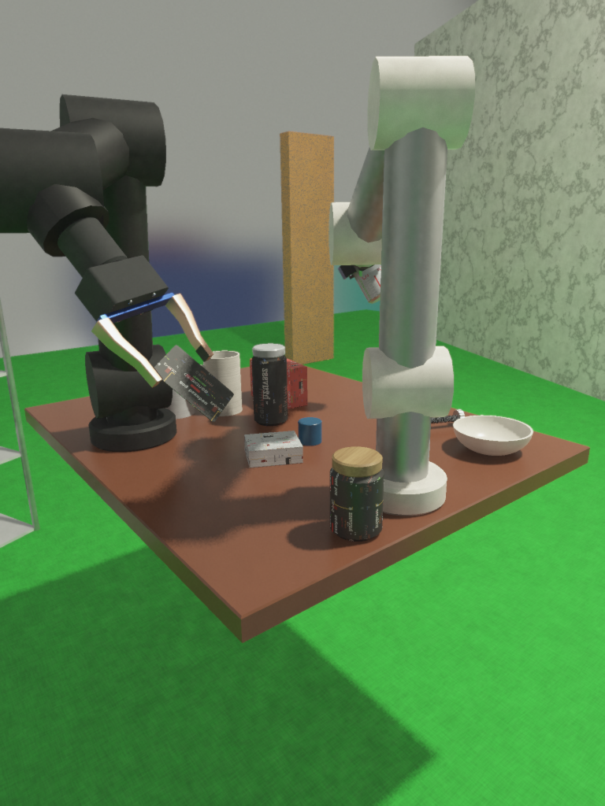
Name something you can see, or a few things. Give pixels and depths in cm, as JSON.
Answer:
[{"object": "bolt", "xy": [449, 418], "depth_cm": 97.2}, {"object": "card", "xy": [194, 382], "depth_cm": 61.5}]

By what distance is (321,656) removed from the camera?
1.323 metres

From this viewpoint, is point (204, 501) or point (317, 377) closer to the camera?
point (204, 501)

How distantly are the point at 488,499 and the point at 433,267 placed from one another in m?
0.313

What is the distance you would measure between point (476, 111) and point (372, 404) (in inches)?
167.90

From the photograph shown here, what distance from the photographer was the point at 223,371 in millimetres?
1029

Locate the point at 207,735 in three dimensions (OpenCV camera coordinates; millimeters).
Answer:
(-190, 665, 1120)

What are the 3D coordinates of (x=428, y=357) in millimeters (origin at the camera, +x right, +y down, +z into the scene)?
(146, -53, 649)

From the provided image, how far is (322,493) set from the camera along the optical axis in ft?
2.434

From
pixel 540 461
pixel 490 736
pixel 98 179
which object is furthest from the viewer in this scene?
pixel 490 736

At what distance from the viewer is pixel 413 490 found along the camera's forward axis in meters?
0.669

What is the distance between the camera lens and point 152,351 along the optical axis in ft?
2.962

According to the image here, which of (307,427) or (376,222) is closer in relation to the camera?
(376,222)

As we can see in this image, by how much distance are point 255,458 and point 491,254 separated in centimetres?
378.8

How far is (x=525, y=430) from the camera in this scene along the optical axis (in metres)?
0.875

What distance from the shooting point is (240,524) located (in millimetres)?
666

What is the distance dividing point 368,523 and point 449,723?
0.772 metres

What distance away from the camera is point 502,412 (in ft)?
9.975
